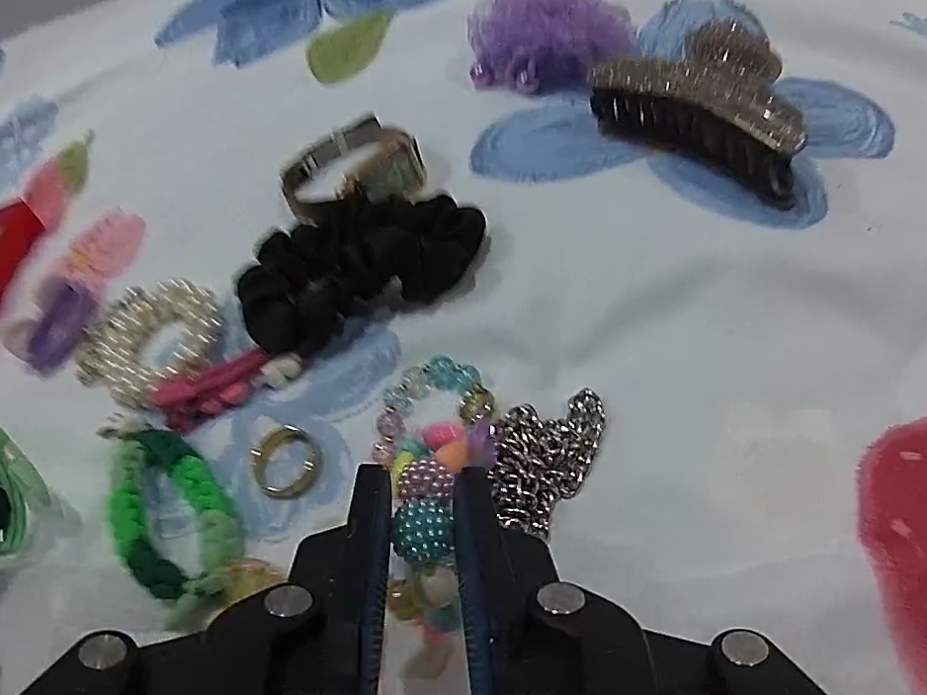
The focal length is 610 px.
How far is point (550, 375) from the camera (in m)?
0.179
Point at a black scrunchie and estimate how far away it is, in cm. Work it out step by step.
Pixel: (316, 275)
Edge pixels: (242, 313), (479, 211)
Apparent span = √((479 − 242)² + (313 − 211)²) = 258 px
Real span ≈ 9.0 cm
Distance from the camera = focal length × real span ÷ apparent span = 610 × 9.0 ÷ 258 = 21.3 cm
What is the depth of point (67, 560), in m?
0.186
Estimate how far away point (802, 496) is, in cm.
13.0
